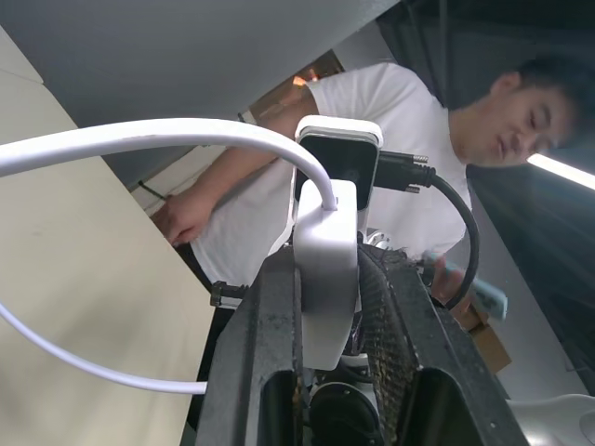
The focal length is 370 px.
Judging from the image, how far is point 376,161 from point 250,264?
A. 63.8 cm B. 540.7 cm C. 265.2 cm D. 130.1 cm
A
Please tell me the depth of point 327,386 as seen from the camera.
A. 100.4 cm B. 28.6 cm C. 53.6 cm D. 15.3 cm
B
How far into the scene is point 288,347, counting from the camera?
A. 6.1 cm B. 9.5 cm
A
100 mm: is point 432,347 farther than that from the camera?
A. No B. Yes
A
